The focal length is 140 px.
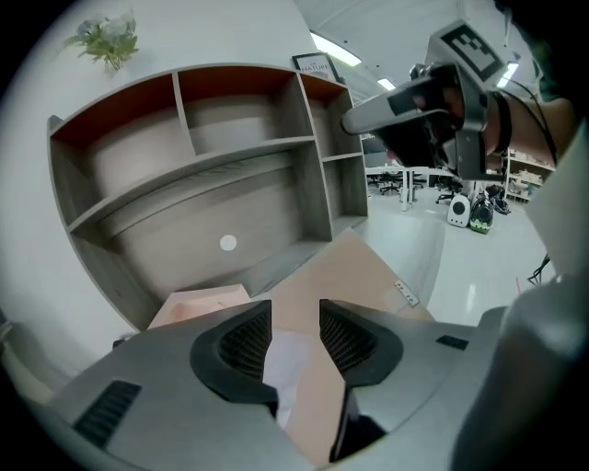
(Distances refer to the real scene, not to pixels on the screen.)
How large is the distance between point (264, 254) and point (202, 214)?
0.783ft

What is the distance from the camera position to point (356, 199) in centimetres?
62.5

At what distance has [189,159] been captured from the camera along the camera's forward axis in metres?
0.193

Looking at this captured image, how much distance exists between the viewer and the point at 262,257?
482mm

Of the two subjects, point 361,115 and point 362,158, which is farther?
point 362,158

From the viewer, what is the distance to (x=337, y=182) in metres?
0.616

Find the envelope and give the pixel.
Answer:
[354,275]

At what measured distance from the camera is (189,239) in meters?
0.337

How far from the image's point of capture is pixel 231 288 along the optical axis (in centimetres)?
30.1

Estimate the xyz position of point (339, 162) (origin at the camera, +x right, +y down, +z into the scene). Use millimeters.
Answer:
(209, -338, 597)

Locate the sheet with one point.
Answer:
[283,360]

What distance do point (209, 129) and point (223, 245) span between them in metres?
0.336

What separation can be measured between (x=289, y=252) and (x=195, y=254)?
30.0cm

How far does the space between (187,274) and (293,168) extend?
0.490 metres

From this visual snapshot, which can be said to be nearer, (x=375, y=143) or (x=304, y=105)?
(x=304, y=105)

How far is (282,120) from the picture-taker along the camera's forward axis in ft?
1.299

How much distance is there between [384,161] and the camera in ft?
7.055

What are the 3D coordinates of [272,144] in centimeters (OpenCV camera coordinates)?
(-4.8, -19.9, 27.7)

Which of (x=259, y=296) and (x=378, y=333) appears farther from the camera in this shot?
(x=259, y=296)
